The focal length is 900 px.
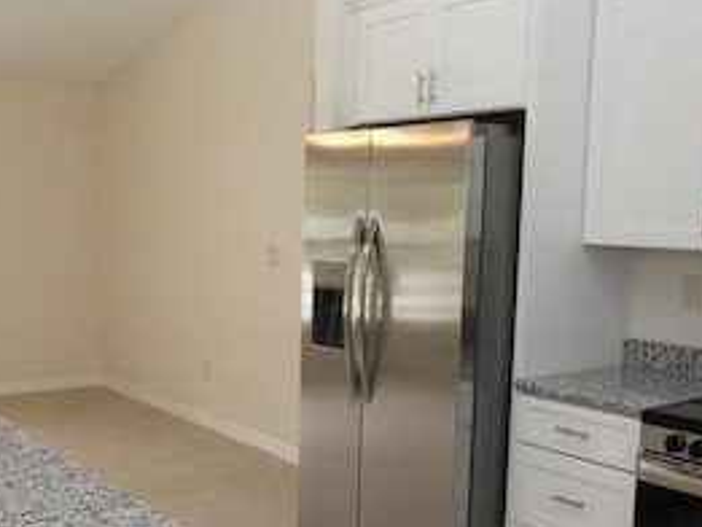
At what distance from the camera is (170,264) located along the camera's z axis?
247 inches

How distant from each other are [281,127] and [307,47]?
481 millimetres

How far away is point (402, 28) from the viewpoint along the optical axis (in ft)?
11.3

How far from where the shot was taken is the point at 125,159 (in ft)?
22.4

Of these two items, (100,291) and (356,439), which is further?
(100,291)

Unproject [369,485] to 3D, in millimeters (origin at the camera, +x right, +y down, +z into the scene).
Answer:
(70, 834, 3335)

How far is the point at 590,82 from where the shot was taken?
10.2 ft

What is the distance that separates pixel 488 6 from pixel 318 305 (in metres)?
1.24

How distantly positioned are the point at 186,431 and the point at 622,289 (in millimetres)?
3382

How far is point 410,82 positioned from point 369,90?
9.0 inches

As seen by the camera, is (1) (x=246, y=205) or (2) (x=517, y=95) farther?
(1) (x=246, y=205)

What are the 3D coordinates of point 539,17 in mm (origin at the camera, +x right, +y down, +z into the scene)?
(603, -782, 2974)

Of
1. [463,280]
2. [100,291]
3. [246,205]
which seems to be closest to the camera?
[463,280]

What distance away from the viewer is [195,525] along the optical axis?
4.11 m

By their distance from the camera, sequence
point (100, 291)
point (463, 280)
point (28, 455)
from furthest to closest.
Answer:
point (100, 291)
point (463, 280)
point (28, 455)

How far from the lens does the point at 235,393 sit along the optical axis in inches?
222

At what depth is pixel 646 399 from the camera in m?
2.76

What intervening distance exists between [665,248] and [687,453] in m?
0.80

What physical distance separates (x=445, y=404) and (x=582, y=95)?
45.0 inches

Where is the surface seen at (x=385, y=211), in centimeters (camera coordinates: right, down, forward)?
(12, -18, 320)

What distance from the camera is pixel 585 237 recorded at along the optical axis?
10.4 feet

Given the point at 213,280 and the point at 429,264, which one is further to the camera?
the point at 213,280

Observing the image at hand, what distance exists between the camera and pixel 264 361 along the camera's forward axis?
5.34 m
